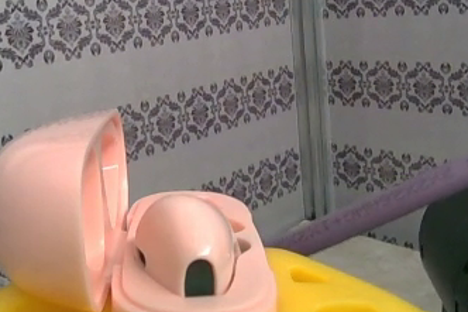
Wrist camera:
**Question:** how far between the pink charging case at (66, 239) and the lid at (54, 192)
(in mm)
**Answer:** I'd say 6 mm.

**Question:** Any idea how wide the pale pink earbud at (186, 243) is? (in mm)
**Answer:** My estimate is 13 mm.

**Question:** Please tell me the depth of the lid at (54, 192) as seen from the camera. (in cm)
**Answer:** Depth: 6.5 cm.

